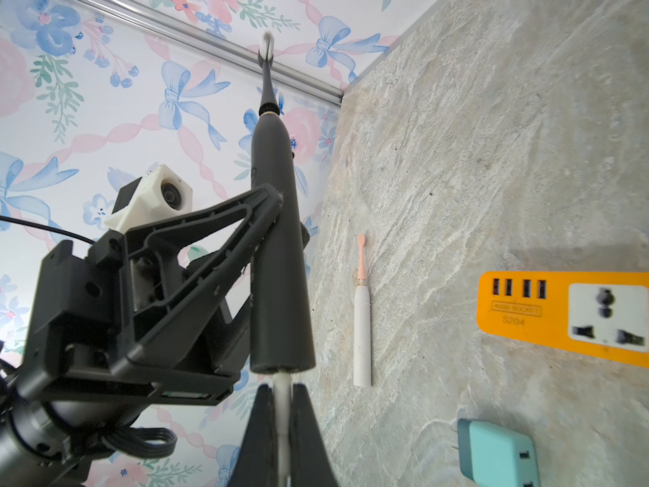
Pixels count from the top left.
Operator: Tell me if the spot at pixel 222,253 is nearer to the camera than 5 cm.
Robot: No.
